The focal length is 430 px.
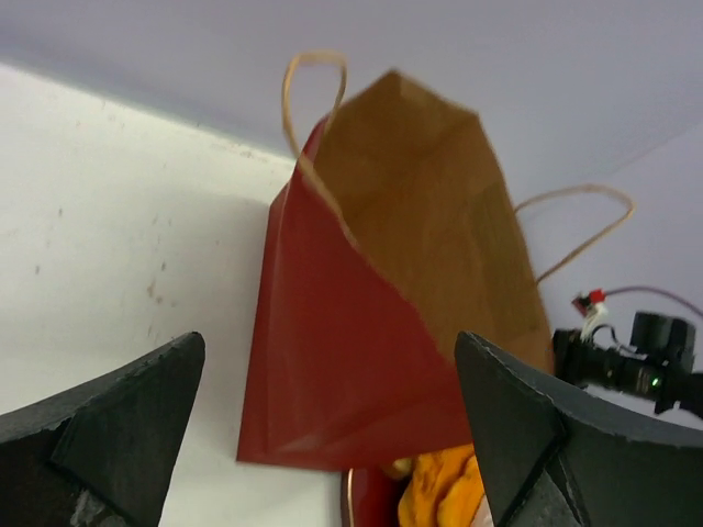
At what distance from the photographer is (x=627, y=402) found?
0.801 metres

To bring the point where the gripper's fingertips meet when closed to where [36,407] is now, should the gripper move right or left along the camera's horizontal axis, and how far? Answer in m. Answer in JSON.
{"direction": "left", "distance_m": 0.055}

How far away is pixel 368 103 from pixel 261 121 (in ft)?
0.836

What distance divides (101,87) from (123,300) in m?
0.274

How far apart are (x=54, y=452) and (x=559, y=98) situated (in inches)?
29.79

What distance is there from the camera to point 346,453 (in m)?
0.389

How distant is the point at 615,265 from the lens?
34.59 inches

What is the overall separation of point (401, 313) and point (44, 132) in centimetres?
41.1

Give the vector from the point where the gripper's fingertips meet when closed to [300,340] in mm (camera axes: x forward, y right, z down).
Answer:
(180, -36, 32)

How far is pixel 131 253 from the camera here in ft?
1.394

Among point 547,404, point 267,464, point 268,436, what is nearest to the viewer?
point 547,404

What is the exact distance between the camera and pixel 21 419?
76mm

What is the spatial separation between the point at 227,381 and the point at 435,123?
0.334 m

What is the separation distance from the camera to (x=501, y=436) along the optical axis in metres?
0.105

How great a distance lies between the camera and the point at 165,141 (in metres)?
0.510

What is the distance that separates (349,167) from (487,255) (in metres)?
0.183

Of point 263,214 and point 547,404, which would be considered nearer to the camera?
point 547,404

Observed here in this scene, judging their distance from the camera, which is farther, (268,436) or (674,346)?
(674,346)

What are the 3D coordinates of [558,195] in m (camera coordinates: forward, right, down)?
(0.952, 0.447, -0.159)

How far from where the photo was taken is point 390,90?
38.7 cm

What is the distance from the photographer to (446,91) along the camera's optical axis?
61.0 cm

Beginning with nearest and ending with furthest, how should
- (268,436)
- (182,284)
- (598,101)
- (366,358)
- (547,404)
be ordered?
(547,404) < (366,358) < (268,436) < (182,284) < (598,101)

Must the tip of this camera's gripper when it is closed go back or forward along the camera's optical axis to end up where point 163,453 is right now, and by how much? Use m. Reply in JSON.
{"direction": "back", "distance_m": 0.034}

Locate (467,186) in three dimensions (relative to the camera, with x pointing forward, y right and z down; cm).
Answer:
(42.9, 10.9, -8.1)

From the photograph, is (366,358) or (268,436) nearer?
(366,358)

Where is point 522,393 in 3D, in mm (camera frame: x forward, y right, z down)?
(95, 37, 28)

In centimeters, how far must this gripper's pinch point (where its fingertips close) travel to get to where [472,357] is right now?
4.7
